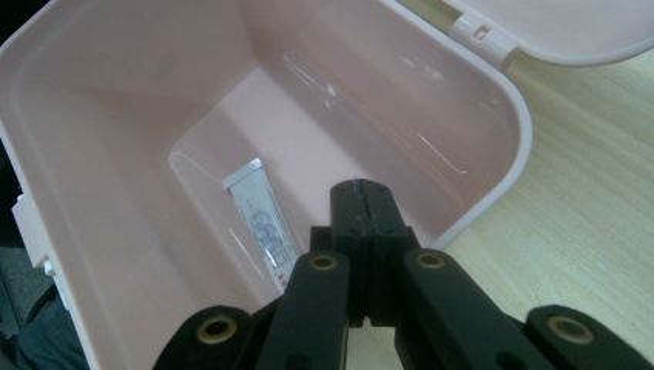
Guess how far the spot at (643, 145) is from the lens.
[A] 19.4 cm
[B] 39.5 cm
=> A
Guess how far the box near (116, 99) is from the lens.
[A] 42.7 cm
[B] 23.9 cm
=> B
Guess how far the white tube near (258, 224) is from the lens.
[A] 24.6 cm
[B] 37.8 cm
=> A
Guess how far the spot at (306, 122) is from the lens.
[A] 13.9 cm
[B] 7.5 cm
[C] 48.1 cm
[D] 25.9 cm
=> D
